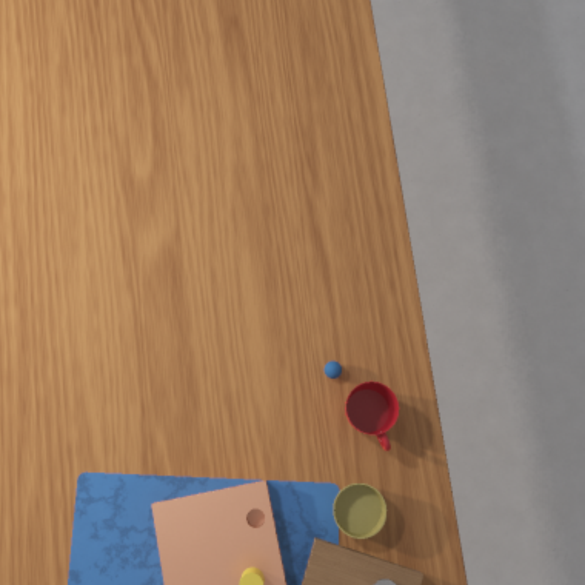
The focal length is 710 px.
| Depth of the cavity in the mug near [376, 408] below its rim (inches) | 2.6 |
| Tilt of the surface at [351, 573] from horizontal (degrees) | 0 |
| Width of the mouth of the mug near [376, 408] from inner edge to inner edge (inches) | 3.1 |
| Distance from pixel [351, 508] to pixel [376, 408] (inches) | 6.3 |
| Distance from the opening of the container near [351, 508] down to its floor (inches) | 1.1 |
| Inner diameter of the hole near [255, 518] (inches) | 1.1 |
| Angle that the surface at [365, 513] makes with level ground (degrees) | 0 |
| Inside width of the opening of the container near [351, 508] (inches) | 3.0 |
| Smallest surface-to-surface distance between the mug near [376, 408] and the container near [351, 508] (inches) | 2.2 |
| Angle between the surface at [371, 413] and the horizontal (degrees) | 0 |
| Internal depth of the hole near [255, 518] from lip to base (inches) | 1.0 |
